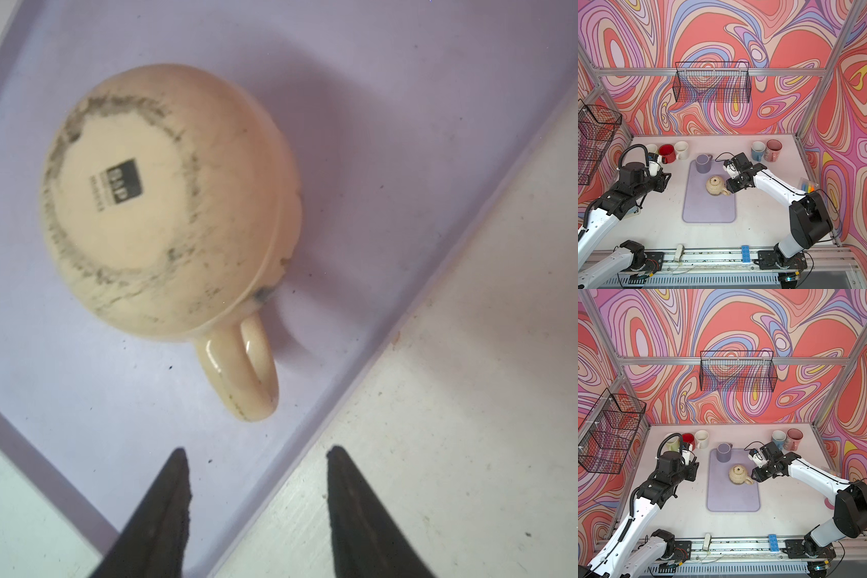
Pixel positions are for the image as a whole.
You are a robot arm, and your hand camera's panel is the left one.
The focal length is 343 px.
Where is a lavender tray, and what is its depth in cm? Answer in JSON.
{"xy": [444, 71], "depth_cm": 16.2}
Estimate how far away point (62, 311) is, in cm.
21.1
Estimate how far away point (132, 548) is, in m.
0.06
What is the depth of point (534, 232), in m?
0.16
